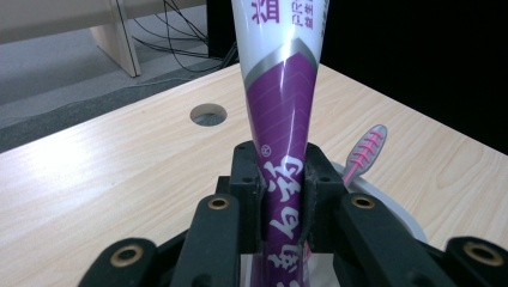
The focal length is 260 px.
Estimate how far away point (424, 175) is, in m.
0.302
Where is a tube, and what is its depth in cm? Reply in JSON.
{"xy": [279, 26], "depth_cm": 8.0}
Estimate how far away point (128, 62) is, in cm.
151.2
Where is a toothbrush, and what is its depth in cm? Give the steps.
Pixel: (364, 153)
Edges: (352, 148), (372, 162)
Apparent size = √((372 − 352)² + (162 − 148)²) = 24 px
Physical size ≈ 1.2 cm
Depth = focal length × physical size / apparent size = 260 × 1.2 / 24 = 13.0 cm
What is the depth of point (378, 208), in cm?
6.8
